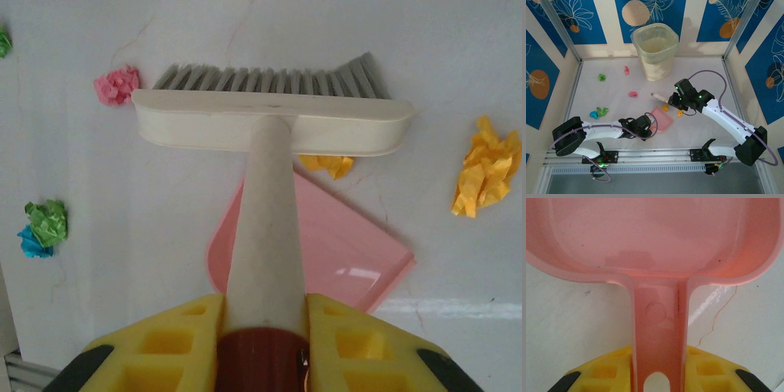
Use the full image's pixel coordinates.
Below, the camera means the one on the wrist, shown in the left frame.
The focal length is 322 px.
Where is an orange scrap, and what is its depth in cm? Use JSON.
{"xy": [328, 163], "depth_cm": 24.5}
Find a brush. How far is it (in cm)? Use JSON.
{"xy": [269, 123], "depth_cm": 15.5}
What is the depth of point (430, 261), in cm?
22.7
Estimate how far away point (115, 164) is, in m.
0.38
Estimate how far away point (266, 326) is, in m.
0.07
